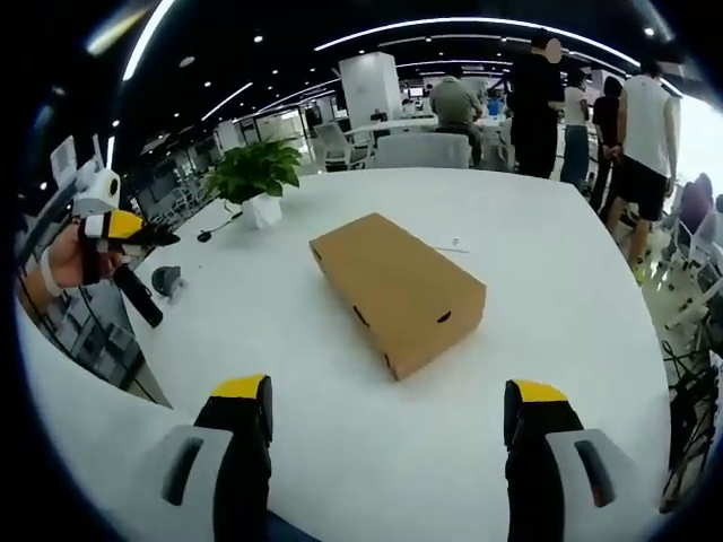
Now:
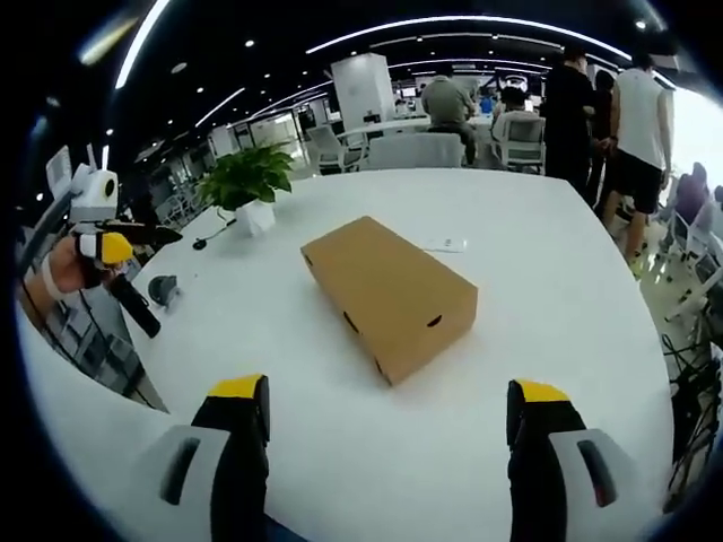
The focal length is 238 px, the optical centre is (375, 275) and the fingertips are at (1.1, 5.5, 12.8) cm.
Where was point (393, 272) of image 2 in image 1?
[403, 268]
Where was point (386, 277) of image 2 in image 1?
[396, 272]
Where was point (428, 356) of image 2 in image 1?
[436, 352]
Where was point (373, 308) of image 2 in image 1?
[383, 303]
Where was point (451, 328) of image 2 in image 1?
[459, 325]
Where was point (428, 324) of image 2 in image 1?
[438, 319]
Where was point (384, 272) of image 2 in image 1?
[394, 268]
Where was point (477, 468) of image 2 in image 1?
[477, 466]
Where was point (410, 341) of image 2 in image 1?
[420, 336]
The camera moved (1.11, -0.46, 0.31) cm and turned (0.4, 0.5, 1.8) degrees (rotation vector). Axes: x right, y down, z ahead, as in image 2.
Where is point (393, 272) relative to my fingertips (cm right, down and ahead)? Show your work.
Match in image 1: (403, 268)
Lens distortion: small
Corrected for the turn = (403, 268) rotated by (-0.4, -0.5, -1.8) degrees = (401, 269)
Disparity in x = 401 - 393 = 8 px, too small to triangulate
Depth by eye ≈ 33.9 cm
Right of the camera = (x - centre x) * depth / focal length = (393 - 375) * 33.9 / 238 = 2.6 cm
Down from the camera = (y - centre y) * depth / focal length = (272 - 275) * 33.9 / 238 = -0.4 cm
Offset = (right, down, depth) - fingertips = (2.6, -0.4, 33.9) - (1.1, 5.5, 12.8) = (1.5, -5.9, 21.1) cm
Is that point where the fingertips would close? no
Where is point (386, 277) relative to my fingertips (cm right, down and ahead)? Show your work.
Match in image 1: (396, 272)
Lens distortion: small
Corrected for the turn = (396, 272) rotated by (-0.4, -0.5, -1.8) degrees = (394, 273)
Disparity in x = 394 - 386 = 8 px, too small to triangulate
Depth by eye ≈ 33.5 cm
Right of the camera = (x - centre x) * depth / focal length = (386 - 375) * 33.5 / 238 = 1.5 cm
Down from the camera = (y - centre y) * depth / focal length = (277 - 275) * 33.5 / 238 = 0.3 cm
Offset = (right, down, depth) - fingertips = (1.5, 0.3, 33.5) - (1.1, 5.5, 12.8) = (0.4, -5.2, 20.7) cm
Is that point where the fingertips would close? no
